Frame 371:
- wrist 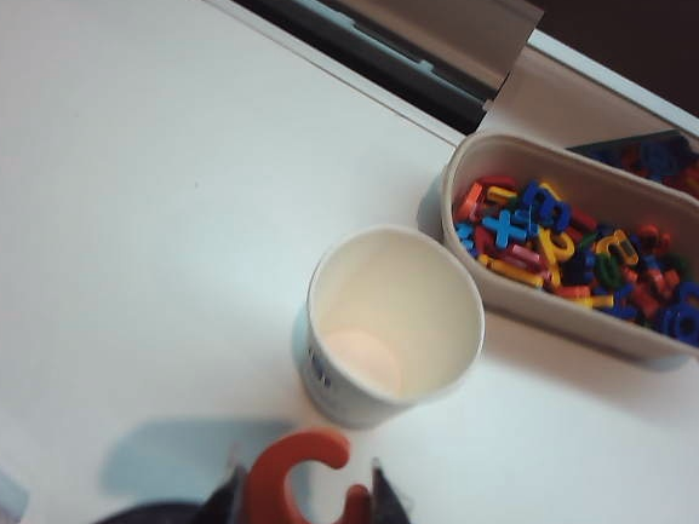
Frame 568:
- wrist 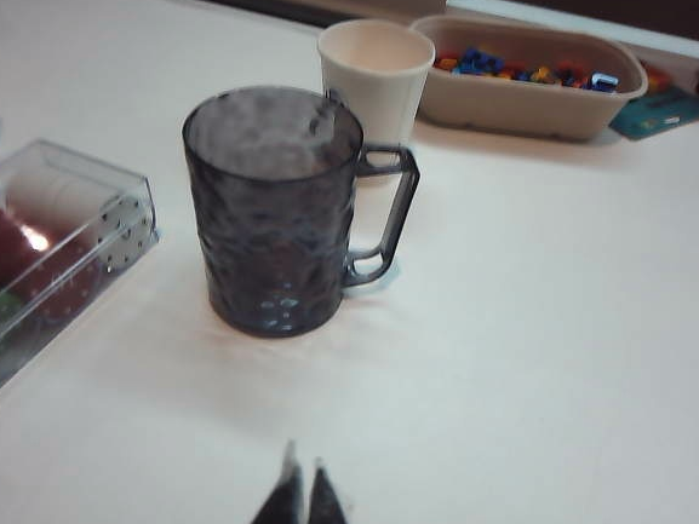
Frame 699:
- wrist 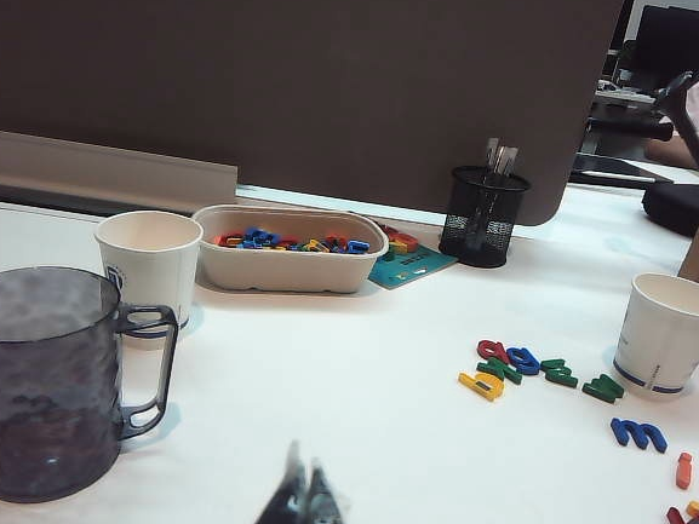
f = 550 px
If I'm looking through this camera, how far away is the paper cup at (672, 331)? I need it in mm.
410
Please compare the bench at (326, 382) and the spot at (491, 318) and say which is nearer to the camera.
bench at (326, 382)
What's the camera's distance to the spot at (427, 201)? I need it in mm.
729
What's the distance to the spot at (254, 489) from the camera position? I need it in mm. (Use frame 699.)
308
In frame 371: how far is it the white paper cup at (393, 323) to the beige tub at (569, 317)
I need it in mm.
99
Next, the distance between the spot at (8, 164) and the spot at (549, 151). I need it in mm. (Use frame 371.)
317
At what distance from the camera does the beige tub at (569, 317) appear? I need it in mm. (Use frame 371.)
300
